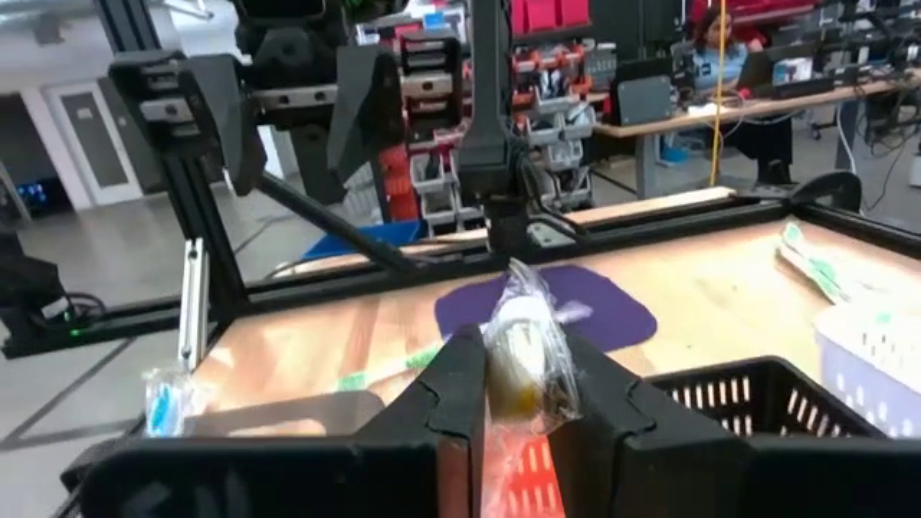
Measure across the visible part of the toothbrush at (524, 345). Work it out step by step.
Physical span ≈ 1.6 cm
Edges: (484, 342), (568, 350)
Apparent span = √((568 − 484)² + (350 − 342)²) = 84 px
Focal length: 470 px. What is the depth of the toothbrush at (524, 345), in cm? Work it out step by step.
Depth = focal length × physical span / apparent span = 470 × 1.6 / 84 = 9.0 cm
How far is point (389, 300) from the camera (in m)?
0.559
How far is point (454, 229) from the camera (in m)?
2.207
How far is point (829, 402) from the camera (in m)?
0.227
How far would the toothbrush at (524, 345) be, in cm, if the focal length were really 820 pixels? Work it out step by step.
Depth = focal length × physical span / apparent span = 820 × 1.6 / 84 = 15.6 cm
